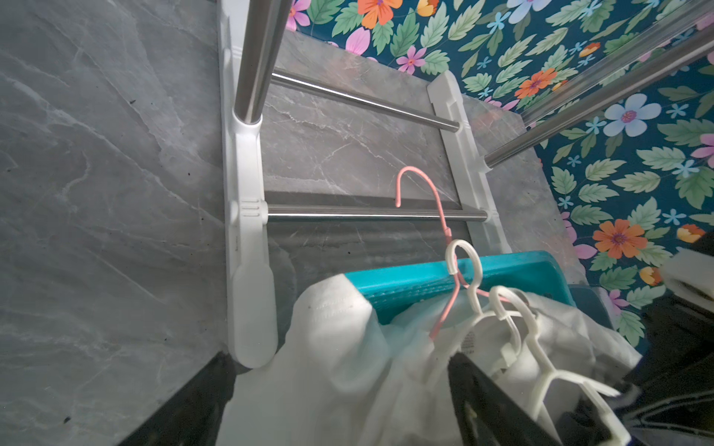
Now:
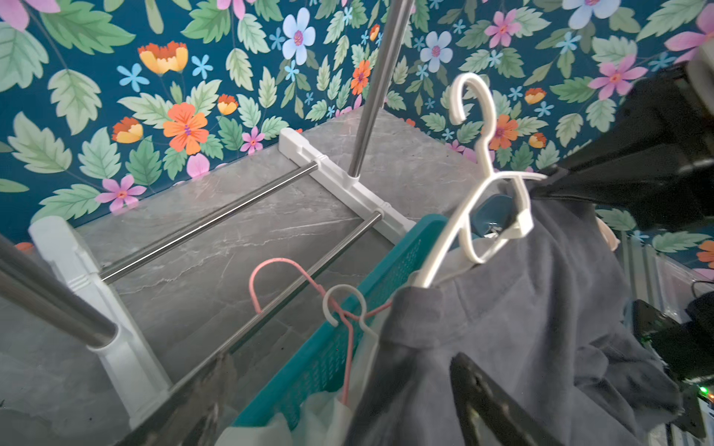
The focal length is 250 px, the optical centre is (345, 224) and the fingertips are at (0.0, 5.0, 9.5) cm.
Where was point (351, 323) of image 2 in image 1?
[459, 285]
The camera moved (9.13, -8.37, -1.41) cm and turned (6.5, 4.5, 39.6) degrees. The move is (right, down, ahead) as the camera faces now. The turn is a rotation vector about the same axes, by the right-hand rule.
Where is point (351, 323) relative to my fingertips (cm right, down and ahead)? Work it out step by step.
Same point in image 1: (459, 285)
Lens distortion: small
Without the rotation = (459, 285) rotated by (-6.5, -4.5, -39.6) degrees = (460, 231)
Disparity in x = 460 - 351 = 109 px
Pixels from centre = 460 - 345 = 115 px
Depth = (focal length * move right - pixels from centre * move ahead) / disparity = (250 * 9.13 - 115 * (-1.41)) / 109 = (2282.5 - (-162.15)) / 109 = 2444.65 / 109 = 22.4 cm
Right of the camera: about 0.6 cm
Down from the camera: about 8.3 cm
From the fingertips = (right, down, depth) - fingertips = (0.6, 8.3, 22.4) - (0.0, 5.0, 9.5) = (0.6, 3.3, 12.9) cm
Between the fingers? no
